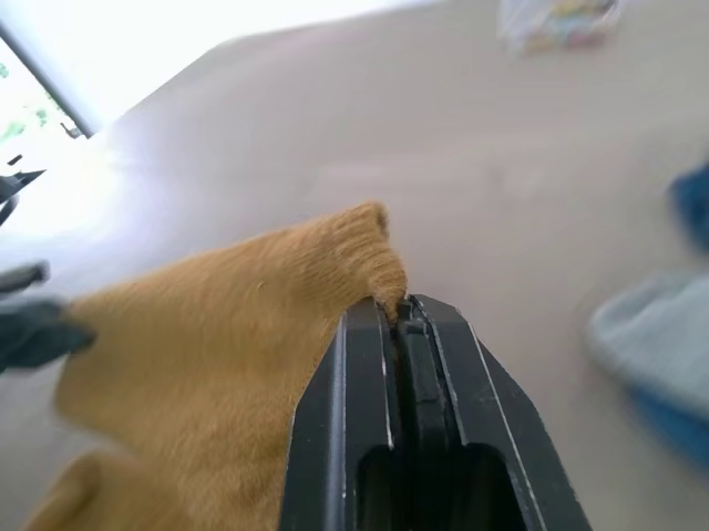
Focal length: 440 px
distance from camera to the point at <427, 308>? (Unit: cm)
8.5 centimetres
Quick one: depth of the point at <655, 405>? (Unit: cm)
16.2 centimetres
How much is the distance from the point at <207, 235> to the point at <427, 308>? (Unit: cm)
30.9 centimetres
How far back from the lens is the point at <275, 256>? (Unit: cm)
11.5 centimetres
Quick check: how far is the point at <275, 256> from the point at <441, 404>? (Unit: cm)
6.6 centimetres
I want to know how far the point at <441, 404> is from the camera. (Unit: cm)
6.3 centimetres
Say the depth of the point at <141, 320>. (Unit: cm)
14.2 centimetres
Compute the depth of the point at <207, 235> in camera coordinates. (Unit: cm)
36.2 centimetres
